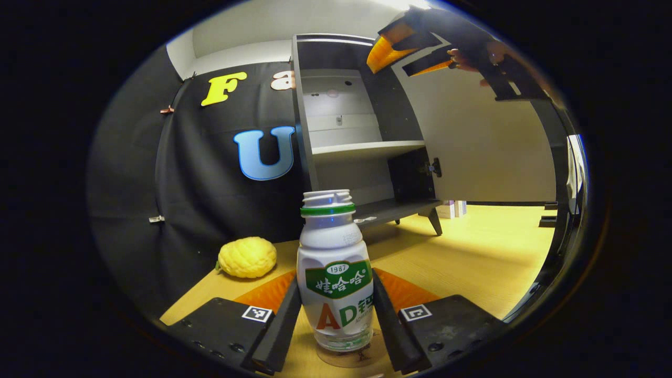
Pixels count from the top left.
[request] I'd like to know the distance between the desk at x=472, y=252 and pixel x=343, y=174.
A. 26.7 cm
B. 56.6 cm
[reply] B
[request] If you measured from the camera, would the desk at x=472, y=252 or the bottle at x=334, y=273 be closer?
A. the bottle
B. the desk
[reply] A
[request] What's the camera's distance to pixel x=322, y=87?
A. 64.8 cm
B. 141.1 cm
C. 668.1 cm
D. 307.0 cm
[reply] A
[request] Depth estimate for pixel x=391, y=129, please.
A. 61.6 cm
B. 30.3 cm
C. 43.2 cm
[reply] A
[request] the camera and pixel x=306, y=138 more than 20 cm apart?
A. No
B. Yes
[reply] B
